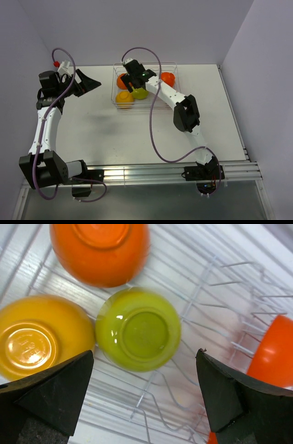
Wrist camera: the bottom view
From the lens, the orange bowl located at <101, 251> is about 176 millimeters away.
Point <159, 335> lies at roughly 200 millimeters from the camera.
The yellow-green bowl located at <139, 328> appears at a camera distance of 193 millimeters.
By my estimate, point <182, 251> is 269 millimeters from the camera.
As for point <90, 233> and point <188, 395>, the farther away is point <188, 395>.
Of the two, point <258, 384> and point <6, 289>, the one nearest the camera is point <258, 384>.
